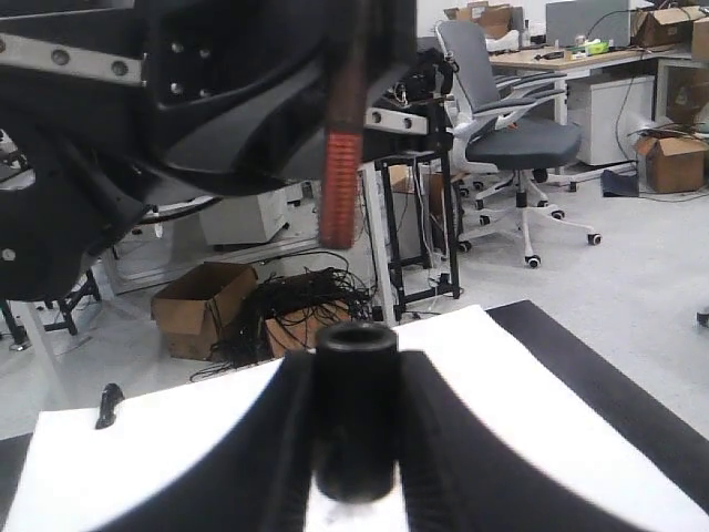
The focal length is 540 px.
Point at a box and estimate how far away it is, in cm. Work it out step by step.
Position in the image: (201, 304)
Edge pixels: (168, 346), (223, 263)
Apparent size = sqrt((223 - 168)^2 + (346 - 263)^2) = 100 px
True size ≈ 41.5 cm
Distance = focal length * true size / apparent size = 540 * 41.5 / 100 = 224.1 cm
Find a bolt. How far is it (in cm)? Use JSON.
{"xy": [60, 55], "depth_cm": 14.5}
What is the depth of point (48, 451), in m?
0.645
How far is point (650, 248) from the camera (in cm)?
257.0
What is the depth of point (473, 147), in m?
2.693
